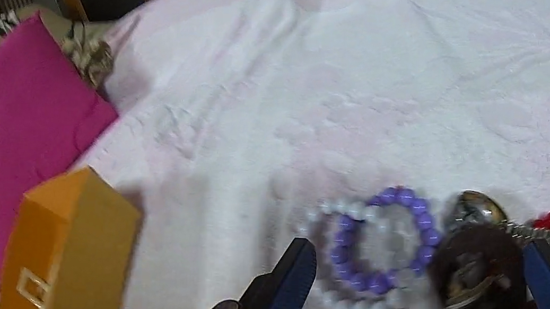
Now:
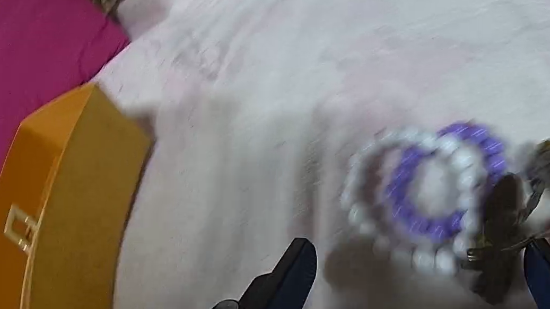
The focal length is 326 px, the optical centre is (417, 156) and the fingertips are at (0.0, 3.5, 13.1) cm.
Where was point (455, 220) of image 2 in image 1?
[391, 276]
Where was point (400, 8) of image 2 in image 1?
[349, 75]
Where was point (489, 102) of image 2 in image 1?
[419, 161]
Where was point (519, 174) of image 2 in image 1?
[445, 226]
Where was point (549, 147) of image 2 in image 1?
[466, 199]
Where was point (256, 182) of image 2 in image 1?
[229, 248]
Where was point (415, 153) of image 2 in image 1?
[351, 219]
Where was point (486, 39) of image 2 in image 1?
[422, 98]
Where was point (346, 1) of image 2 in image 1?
[302, 72]
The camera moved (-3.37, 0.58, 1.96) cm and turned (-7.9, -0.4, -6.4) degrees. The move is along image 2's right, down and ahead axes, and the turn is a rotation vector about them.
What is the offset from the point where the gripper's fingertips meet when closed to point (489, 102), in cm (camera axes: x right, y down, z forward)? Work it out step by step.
Same point in image 1: (419, 161)
Lens distortion: small
Corrected for the turn = (419, 161) rotated by (7.9, 0.4, 6.4) degrees = (423, 116)
Disparity in x = 423 − 489 = -66 px
Pixels from centre = 423 − 417 = 6 px
Depth = (focal length × move right − pixels from centre × move ahead) ÷ disparity = (326 × (-3.37) − 6 × 1.96) ÷ (-66) = (-1098.62 − 11.76) ÷ (-66) = -1110.38 ÷ (-66) = 16.8 cm
Right of the camera = (x − centre x) × depth ÷ focal length = (489 − 417) × 16.8 ÷ 326 = 3.7 cm
Down from the camera = (y − centre y) × depth ÷ focal length = (102 − 156) × 16.8 ÷ 326 = -2.8 cm
From the fingertips = (right, down, depth) − fingertips = (3.7, -2.8, 16.8) − (0.0, 3.5, 13.1) = (3.7, -6.3, 3.7) cm
Is that point where the fingertips would close? no
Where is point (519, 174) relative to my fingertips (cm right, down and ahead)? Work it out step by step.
Same point in image 1: (445, 226)
Lens distortion: small
Corrected for the turn = (445, 226) rotated by (7.9, 0.4, 6.4) degrees = (441, 183)
Disparity in x = 441 − 519 = -78 px
Pixels from centre = 441 − 417 = 24 px
Depth = (focal length × move right − pixels from centre × move ahead) ÷ disparity = (326 × (-3.37) − 24 × 1.96) ÷ (-78) = (-1098.62 − 47.04) ÷ (-78) = -1145.66 ÷ (-78) = 14.7 cm
Right of the camera ≈ 4.8 cm
Down from the camera ≈ 0.8 cm
From the fingertips = (right, down, depth) − fingertips = (4.8, 0.8, 14.7) − (0.0, 3.5, 13.1) = (4.8, -2.7, 1.6) cm
Is that point where the fingertips would close? no
